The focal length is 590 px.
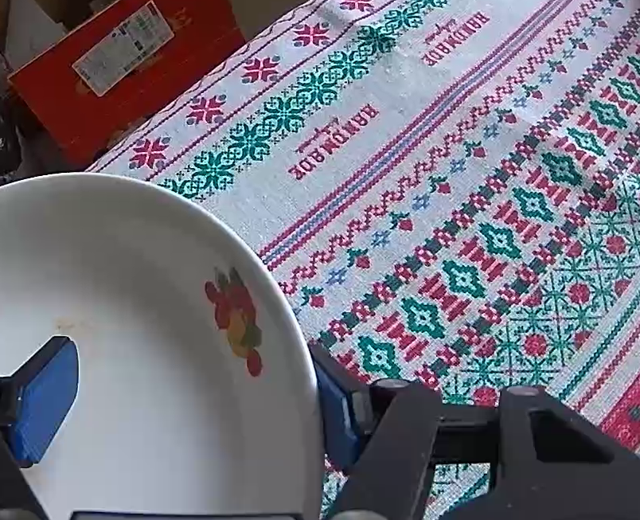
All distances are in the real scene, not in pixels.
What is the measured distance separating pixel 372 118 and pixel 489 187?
5.1 centimetres

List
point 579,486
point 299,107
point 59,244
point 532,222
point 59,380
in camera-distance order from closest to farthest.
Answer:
1. point 579,486
2. point 59,380
3. point 59,244
4. point 532,222
5. point 299,107

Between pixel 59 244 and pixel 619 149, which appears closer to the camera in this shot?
pixel 59 244

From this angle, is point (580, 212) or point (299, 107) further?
point (299, 107)

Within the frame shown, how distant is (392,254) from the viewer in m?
0.188

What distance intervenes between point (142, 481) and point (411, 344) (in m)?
0.085

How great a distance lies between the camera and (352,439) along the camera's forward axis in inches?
3.80

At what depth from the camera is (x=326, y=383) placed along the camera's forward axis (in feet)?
0.371

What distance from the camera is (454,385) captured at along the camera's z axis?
166 millimetres

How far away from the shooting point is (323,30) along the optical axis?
242mm

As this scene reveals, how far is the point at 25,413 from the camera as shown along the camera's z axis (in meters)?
0.093

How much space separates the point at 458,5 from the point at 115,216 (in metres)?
0.172

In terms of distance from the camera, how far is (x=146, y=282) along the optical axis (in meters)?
0.162

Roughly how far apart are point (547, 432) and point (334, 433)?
0.126ft

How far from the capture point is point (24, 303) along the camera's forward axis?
0.547 ft

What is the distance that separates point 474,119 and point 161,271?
0.406 feet

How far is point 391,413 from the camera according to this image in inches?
3.56

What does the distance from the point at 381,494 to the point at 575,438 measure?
1.39 inches

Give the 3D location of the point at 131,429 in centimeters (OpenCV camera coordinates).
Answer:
(-4.9, 4.6, 14.8)

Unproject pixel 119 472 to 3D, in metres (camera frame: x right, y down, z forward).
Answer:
(-0.050, 0.057, 0.143)

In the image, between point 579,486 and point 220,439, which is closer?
point 579,486

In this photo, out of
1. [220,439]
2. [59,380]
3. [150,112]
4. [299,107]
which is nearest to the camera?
[59,380]

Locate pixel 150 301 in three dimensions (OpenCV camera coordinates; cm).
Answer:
(-4.7, 1.2, 16.0)
